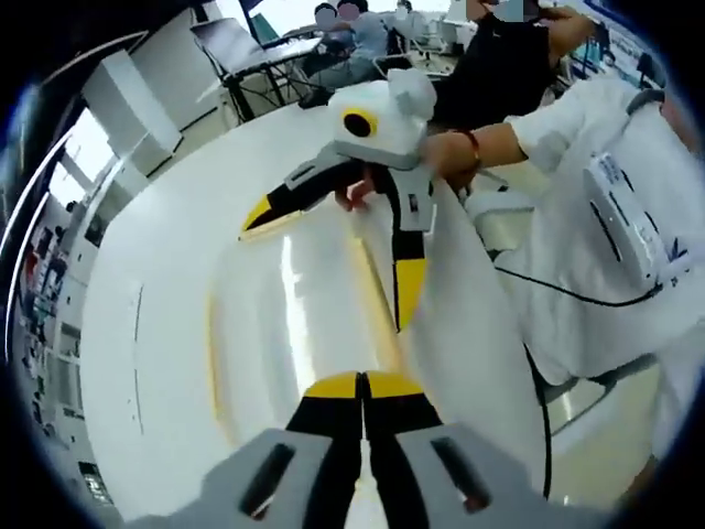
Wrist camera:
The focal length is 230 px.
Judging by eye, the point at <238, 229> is 12.2 inches from the camera.
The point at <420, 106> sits 5.4 inches from the camera.
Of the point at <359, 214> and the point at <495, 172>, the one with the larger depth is the point at <495, 172>.
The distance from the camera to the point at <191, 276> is 11.5 inches.
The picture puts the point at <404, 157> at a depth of 6.4 inches.
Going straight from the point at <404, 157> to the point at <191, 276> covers 13.2 inches.
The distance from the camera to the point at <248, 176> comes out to 14.6 inches.
